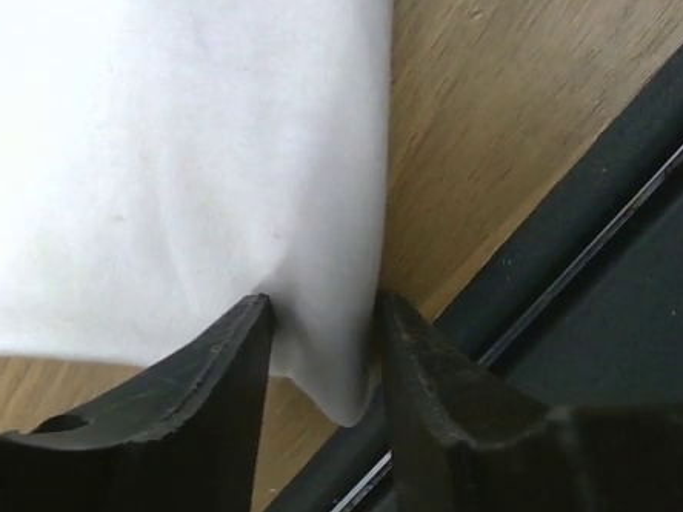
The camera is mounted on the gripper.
(1) Camera distance of the white t-shirt @ [116, 91], in inches?
Solution: The white t-shirt @ [116, 91] sits about 5.4 in away.
(2) So is pixel [376, 405] further from the camera than 11 in, would you say?
Solution: no
(3) If I'm looking through this camera, how far away is pixel [25, 257], in inches?
Solution: It's about 6.1 in away.
(4) Camera-to-pixel [120, 411] range, in inches?
Solution: Close to 3.1 in.
